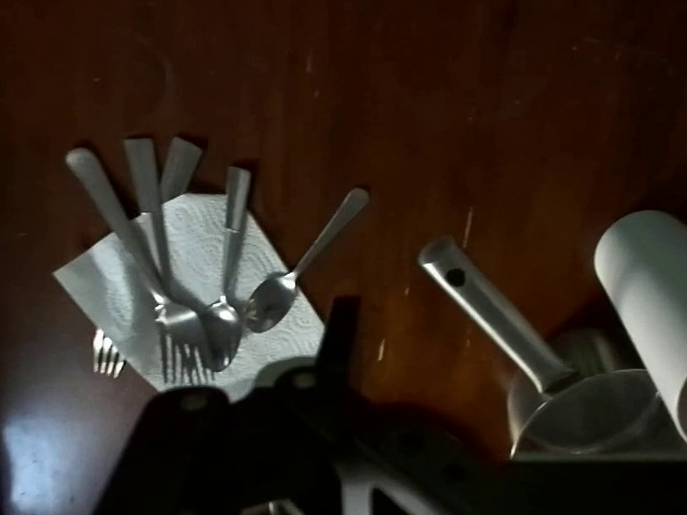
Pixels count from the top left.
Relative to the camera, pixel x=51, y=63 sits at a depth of 0.41 m.
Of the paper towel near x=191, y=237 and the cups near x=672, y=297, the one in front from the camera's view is the cups.
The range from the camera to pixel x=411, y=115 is 0.41 m.
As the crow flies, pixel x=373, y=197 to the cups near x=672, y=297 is 0.21 m.
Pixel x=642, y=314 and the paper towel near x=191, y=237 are 0.31 m apart.
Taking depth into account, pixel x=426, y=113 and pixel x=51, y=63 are 0.24 m apart.
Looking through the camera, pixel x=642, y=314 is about 0.36 m away.
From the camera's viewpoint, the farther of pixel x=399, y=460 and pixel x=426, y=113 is pixel x=426, y=113.
